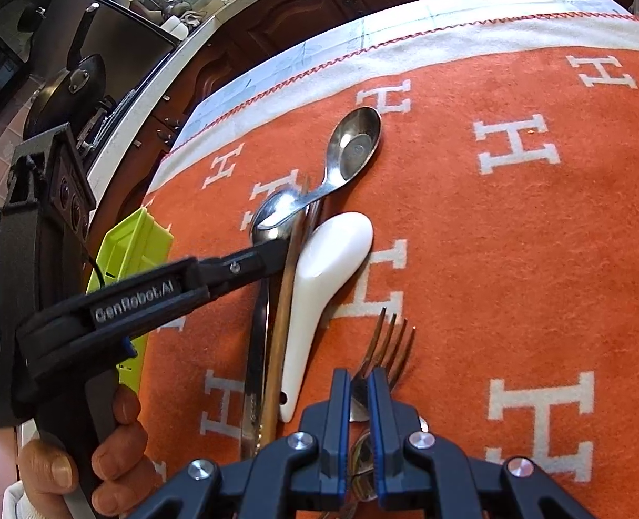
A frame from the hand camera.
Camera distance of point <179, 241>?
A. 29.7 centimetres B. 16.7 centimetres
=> A
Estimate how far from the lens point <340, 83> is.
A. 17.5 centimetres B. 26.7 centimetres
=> B
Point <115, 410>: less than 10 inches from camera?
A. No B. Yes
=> B
